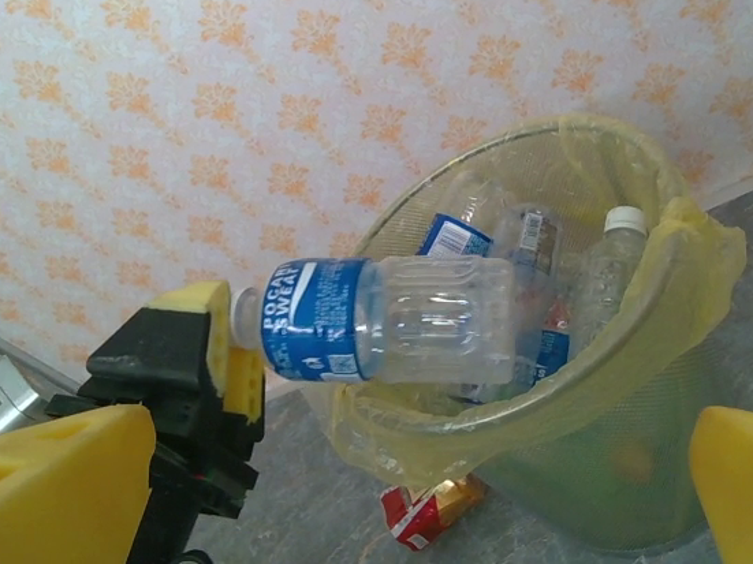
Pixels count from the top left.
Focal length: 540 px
(1) From the camera's view, would pushing the yellow bag liner at (704, 250) on its left side make it slide toward the red-orange labelled bottle at (559, 316)?
Solution: no
(2) Which side edge of the image does the red-orange labelled bottle at (559, 316) fail to be nearer to than the yellow bag liner at (704, 250), right or left?
Solution: right
